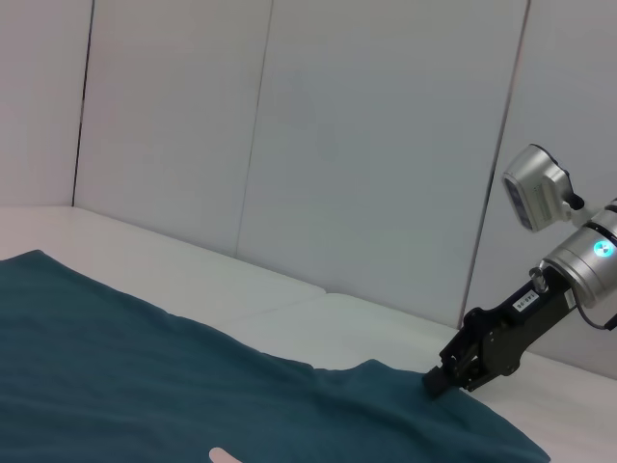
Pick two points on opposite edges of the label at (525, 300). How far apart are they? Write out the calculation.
Actual size: about 2.2 cm
Endpoints: (516, 308), (535, 292)
Size in pixels = sqrt((535 - 516)^2 + (308 - 292)^2) = 25 px
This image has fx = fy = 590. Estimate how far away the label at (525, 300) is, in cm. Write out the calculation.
Distance from the camera = focal length * actual size / size in pixels = 590 * 2.2 / 25 = 51.9 cm
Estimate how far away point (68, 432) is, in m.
0.39
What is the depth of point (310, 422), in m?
0.45
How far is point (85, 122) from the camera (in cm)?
112.7
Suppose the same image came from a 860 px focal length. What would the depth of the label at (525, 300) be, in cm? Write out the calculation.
Distance from the camera = focal length * actual size / size in pixels = 860 * 2.2 / 25 = 75.7 cm
